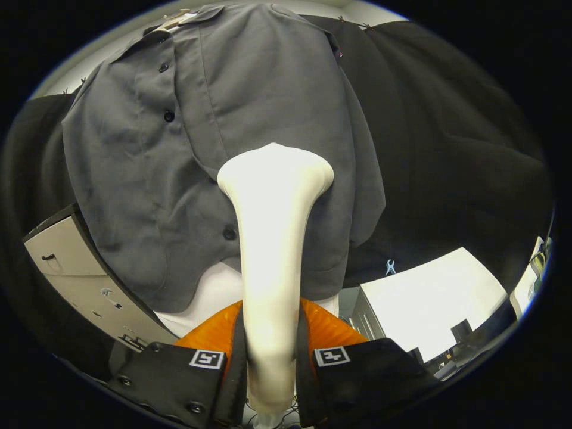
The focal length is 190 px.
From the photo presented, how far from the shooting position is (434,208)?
0.777m

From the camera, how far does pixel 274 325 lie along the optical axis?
0.095 m

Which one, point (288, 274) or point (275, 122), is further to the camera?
point (275, 122)

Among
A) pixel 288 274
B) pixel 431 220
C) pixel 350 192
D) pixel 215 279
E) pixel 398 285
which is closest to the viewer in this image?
pixel 288 274

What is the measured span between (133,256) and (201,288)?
12.4 centimetres

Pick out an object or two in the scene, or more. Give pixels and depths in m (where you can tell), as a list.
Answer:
- white garment steamer (271, 238): 0.126 m
- black booth wall (451, 149)
- grey button-up shirt (171, 179): 0.200 m
- white tabletop (433, 298)

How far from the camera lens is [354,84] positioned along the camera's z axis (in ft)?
2.234

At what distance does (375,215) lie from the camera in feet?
0.970

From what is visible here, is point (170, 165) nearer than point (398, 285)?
Yes

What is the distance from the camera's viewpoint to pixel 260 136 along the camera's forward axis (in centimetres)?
20.2

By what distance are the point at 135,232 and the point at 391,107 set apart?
1.134 meters

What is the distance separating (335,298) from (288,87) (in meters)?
0.374

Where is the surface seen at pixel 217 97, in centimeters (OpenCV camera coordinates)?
(-7.9, -16.3, 17.8)

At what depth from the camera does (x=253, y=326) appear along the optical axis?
95 millimetres

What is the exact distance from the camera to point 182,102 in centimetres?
17.1

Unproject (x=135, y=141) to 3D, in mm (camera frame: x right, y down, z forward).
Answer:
(-194, -112, 174)

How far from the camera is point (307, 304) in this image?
125mm

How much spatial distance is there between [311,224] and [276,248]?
0.116 m
